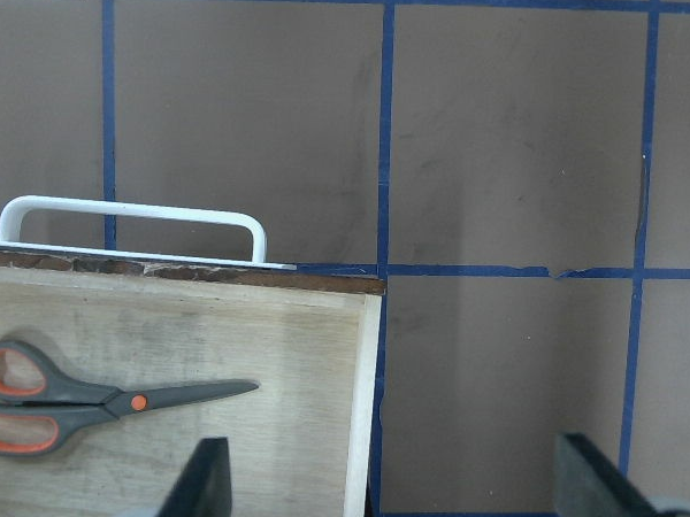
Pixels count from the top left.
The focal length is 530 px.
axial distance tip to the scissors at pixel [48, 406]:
8in
